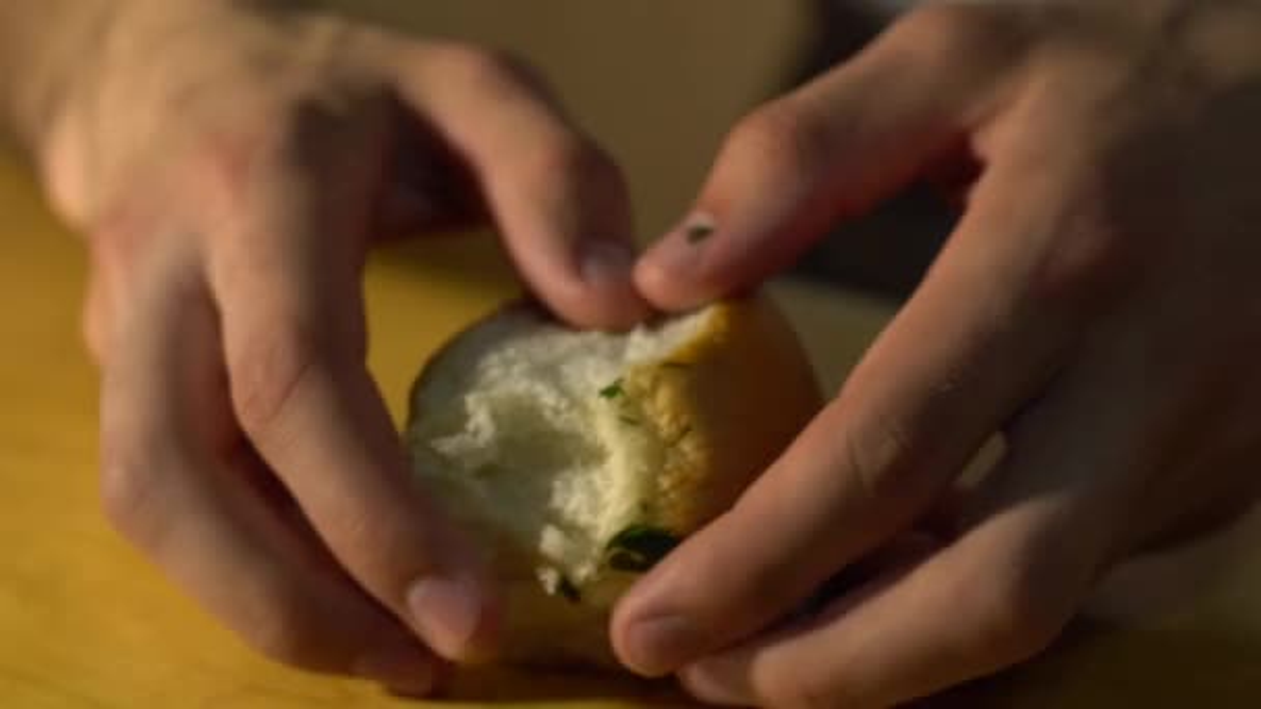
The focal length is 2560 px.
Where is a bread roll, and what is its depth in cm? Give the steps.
Location: (598, 450)
Edges: (465, 525), (793, 338)
Size in pixels = √((793 - 465)² + (525 - 338)²) = 378 px
True size ≈ 6.2 cm
Distance from the camera = focal length · true size / size in pixels = 2560 · 6.2 / 378 = 42.0 cm
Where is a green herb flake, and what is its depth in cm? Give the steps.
Location: (639, 548)
Edges: (606, 558), (677, 537)
Size in pixels = √((677 - 606)² + (558 - 537)²) = 74 px
True size ≈ 1.2 cm
Distance from the camera = focal length · true size / size in pixels = 2560 · 1.2 / 74 = 41.5 cm
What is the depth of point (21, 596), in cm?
45.2
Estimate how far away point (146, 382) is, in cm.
44.8
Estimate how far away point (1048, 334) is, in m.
0.40
